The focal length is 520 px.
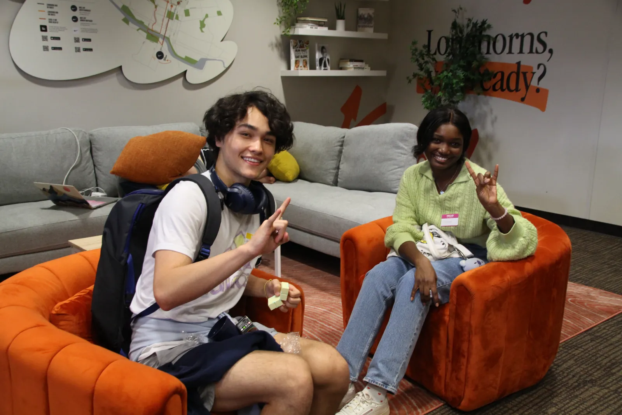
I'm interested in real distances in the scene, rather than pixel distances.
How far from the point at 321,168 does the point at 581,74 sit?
7.29ft

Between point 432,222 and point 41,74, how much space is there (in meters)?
3.07

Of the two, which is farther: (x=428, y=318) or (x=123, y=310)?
(x=428, y=318)

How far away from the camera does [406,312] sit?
1.87 meters

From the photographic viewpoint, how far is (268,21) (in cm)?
473

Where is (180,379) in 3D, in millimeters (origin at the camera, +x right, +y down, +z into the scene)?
(-299, 393, 1188)

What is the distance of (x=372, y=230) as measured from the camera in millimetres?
2273

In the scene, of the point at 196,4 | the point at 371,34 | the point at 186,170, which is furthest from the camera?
the point at 371,34

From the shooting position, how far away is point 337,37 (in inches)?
206

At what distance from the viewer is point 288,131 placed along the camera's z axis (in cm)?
151

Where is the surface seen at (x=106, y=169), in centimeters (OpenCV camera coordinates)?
(-142, -26, 360)

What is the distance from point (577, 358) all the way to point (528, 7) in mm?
3213

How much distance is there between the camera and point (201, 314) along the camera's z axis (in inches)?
53.4

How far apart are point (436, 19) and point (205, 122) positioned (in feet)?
14.0

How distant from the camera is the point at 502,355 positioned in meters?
1.87

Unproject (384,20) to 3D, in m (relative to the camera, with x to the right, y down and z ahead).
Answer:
(0.79, -2.03, 5.63)

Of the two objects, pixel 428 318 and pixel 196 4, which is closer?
pixel 428 318

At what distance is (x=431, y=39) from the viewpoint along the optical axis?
523 centimetres

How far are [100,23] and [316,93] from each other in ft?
7.09

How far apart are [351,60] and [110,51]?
2.34 metres

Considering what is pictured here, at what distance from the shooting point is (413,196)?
2.18 metres

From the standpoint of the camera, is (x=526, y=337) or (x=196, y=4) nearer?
(x=526, y=337)

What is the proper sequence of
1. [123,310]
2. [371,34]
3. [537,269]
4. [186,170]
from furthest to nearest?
[371,34] > [186,170] > [537,269] > [123,310]
